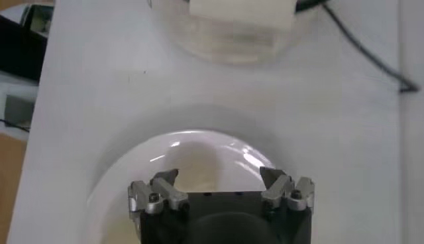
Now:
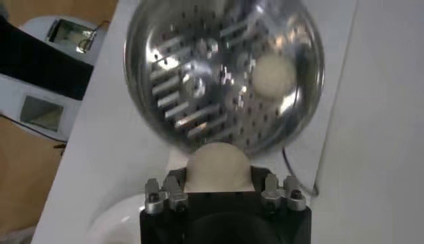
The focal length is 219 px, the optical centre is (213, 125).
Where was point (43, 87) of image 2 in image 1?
[20, 76]
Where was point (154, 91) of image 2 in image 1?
out of view
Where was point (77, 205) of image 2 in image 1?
[66, 175]
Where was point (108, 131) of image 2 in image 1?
[92, 64]
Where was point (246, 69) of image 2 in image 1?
out of view
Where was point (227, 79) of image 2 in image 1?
out of view
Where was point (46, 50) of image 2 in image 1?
[13, 28]
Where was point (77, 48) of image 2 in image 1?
hidden
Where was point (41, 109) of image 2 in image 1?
[28, 111]
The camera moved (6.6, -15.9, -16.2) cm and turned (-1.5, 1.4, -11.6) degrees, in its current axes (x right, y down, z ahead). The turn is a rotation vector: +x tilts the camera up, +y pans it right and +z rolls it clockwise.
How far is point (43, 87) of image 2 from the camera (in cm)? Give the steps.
Match in image 1: (20, 76)
Lens distortion: small
Corrected for the turn = (20, 76) rotated by (1.5, -1.4, 11.6) degrees = (24, 29)
Shift in y = 29 - 87 = -58 px
Pixels from centre = 29 - 125 = -96 px
Depth = (focal length * move down - pixels from centre * move ahead) / shift = (219 * (-15.9) - (-96) * (-16.2)) / (-58) = (-3482.1 - 1555.2) / (-58) = -5037.3 / (-58) = 86.9 cm
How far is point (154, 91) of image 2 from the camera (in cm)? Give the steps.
Match in image 1: out of view, so can't triangulate
Depth ~ 37.1 cm
